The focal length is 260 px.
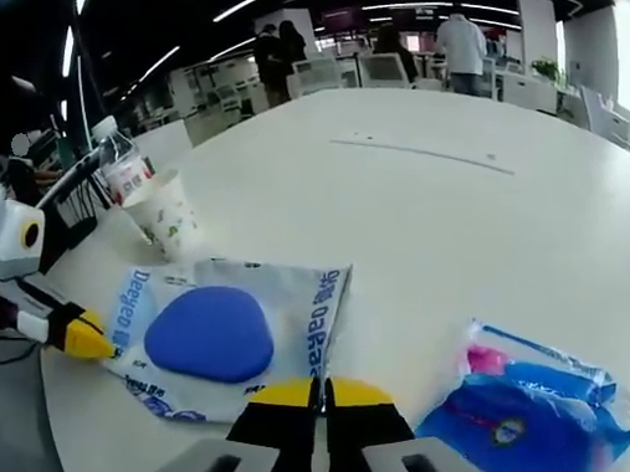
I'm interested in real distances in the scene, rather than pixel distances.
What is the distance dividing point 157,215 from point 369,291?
204 millimetres

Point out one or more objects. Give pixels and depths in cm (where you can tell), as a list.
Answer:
- cup (163, 215): 22.5 cm
- bright blue plastic packet (529, 426)

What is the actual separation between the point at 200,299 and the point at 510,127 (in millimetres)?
624

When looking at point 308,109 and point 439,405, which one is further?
point 308,109

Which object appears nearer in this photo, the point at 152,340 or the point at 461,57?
the point at 152,340

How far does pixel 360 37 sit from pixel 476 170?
337.3 cm

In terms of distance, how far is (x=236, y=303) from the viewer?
0.581ft

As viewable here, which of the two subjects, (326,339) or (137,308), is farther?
(137,308)

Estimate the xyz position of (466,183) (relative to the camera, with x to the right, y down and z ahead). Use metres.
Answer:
(0.174, -0.065, 0.264)

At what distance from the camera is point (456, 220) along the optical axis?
218mm

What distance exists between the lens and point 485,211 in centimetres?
22.0

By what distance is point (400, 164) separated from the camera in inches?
12.63

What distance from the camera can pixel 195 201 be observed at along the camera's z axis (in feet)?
1.19

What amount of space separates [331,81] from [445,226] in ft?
9.55

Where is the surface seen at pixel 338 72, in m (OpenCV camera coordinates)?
(0.255, -1.846, 2.529)

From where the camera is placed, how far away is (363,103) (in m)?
0.65

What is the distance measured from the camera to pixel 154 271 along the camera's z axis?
0.724 ft

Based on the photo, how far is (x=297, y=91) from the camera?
8.654 ft
